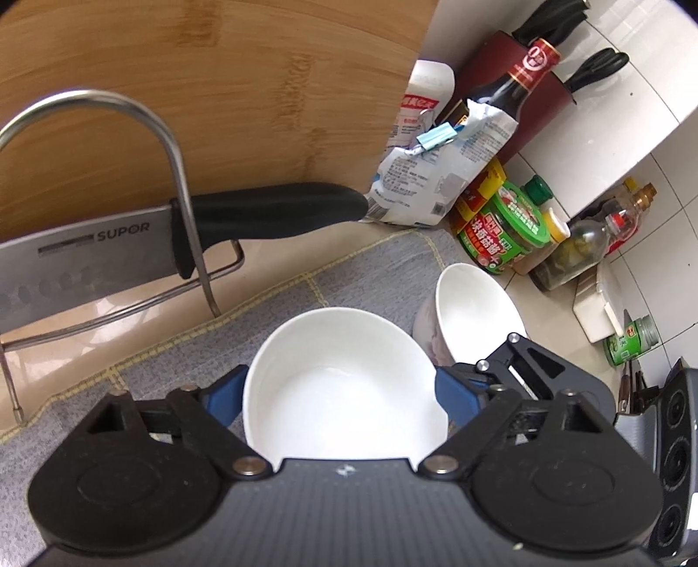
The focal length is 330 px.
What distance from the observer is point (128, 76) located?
7.3cm

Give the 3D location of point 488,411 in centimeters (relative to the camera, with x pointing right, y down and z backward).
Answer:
(4.1, 3.4, -8.2)

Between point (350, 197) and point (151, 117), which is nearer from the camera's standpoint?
point (151, 117)

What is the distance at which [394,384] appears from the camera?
0.180 metres

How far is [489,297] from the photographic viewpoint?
10.76 inches

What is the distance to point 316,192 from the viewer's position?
0.557ft

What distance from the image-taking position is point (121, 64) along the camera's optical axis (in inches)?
2.66

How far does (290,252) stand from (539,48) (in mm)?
311

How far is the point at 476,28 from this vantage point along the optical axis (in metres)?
0.260

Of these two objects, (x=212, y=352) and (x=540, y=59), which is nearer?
(x=212, y=352)

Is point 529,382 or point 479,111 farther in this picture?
point 479,111

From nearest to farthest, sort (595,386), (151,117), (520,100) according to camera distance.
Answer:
(151,117) → (595,386) → (520,100)

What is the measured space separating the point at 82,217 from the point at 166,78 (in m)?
0.060

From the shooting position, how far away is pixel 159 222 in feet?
0.368

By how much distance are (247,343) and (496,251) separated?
0.298 meters

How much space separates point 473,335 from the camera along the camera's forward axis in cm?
28.4

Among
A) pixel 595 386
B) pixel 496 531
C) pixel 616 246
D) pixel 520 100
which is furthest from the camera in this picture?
pixel 616 246

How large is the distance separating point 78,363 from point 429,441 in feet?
0.648

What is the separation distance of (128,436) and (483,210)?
1.253 ft

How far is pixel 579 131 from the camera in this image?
33.1cm

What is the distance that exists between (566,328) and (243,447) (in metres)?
0.549

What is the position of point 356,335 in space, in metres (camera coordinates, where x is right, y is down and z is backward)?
(0.006, 0.022, -0.174)

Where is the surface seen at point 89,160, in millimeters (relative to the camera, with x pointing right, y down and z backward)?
(-87, -45, -78)
